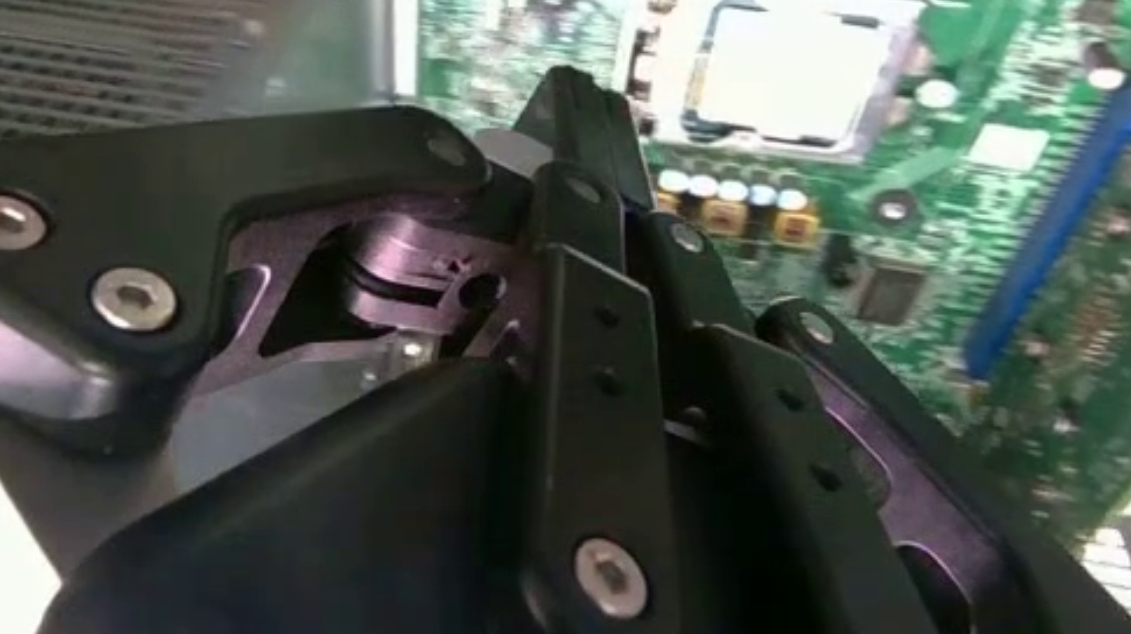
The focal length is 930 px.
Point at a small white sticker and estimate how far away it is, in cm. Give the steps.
Location: (1008, 148)
Opposite edges: (975, 143), (1042, 152)
Span in the image = √((1042 - 975)² + (152 - 143)²) = 68 px
Actual span ≈ 1.5 cm
Distance from the camera = focal length × actual span / span in the image = 930 × 1.5 / 68 = 20.5 cm
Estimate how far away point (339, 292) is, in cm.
10.9
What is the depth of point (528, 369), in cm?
8.5
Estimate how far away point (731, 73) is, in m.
0.207
